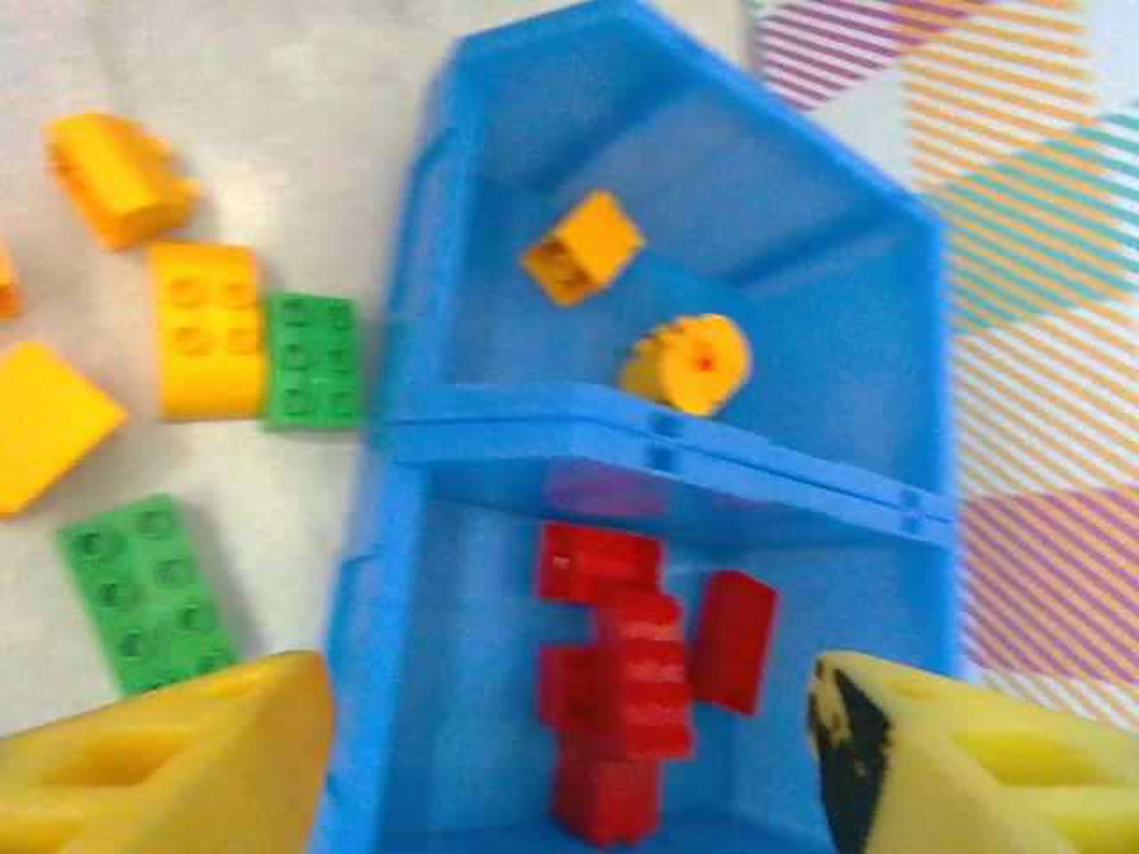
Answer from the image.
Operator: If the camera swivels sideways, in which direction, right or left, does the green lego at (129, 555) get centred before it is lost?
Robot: Left
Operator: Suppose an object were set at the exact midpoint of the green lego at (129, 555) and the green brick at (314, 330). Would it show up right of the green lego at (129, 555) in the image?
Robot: Yes
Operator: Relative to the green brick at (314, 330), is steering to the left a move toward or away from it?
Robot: Toward
